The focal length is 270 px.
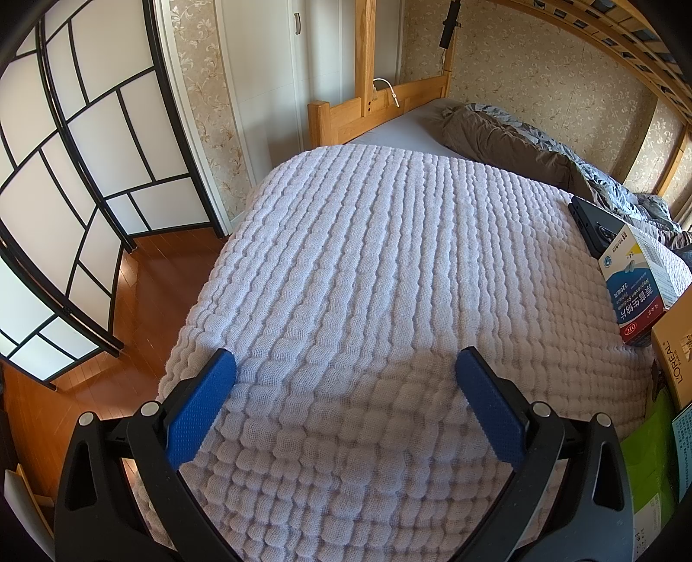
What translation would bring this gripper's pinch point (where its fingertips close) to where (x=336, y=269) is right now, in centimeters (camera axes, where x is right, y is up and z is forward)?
(-0.3, 4.2, 1.0)

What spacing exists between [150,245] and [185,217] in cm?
40.1

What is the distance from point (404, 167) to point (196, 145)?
106.7 centimetres

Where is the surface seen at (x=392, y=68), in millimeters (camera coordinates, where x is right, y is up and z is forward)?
(405, 1758, 1633)

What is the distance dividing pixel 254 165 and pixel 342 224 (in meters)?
1.28

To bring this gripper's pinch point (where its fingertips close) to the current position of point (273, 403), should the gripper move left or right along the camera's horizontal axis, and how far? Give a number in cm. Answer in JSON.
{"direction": "left", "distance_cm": 2.9}

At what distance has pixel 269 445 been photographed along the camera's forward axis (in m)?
0.09

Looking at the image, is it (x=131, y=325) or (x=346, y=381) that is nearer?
(x=346, y=381)

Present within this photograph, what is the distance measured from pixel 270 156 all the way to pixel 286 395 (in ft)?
4.66

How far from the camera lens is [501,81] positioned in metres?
1.35

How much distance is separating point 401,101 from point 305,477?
152.3 cm

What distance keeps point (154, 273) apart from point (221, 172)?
66.6cm

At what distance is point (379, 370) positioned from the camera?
0.359 feet

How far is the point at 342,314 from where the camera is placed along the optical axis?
4.93 inches

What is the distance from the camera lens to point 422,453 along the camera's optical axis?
0.09 m

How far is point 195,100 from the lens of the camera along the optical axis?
2.463 ft

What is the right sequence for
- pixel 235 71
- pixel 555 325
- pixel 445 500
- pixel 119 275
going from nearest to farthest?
pixel 445 500
pixel 555 325
pixel 235 71
pixel 119 275

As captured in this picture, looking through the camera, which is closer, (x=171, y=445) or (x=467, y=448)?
(x=171, y=445)

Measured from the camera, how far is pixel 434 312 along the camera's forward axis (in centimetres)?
12.4

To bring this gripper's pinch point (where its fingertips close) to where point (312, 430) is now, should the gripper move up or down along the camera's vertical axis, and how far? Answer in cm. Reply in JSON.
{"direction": "down", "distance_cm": 2.4}

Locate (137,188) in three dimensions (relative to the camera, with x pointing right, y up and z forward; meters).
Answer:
(-1.026, 0.471, 0.976)

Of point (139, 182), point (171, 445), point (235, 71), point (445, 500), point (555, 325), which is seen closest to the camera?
point (171, 445)

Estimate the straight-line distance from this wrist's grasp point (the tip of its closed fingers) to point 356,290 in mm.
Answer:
32

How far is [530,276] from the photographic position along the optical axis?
0.13 m

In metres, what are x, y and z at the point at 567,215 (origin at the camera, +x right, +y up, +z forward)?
(0.201, 0.060, 0.170)

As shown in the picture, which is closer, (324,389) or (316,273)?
(324,389)

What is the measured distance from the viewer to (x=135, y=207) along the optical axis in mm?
1071
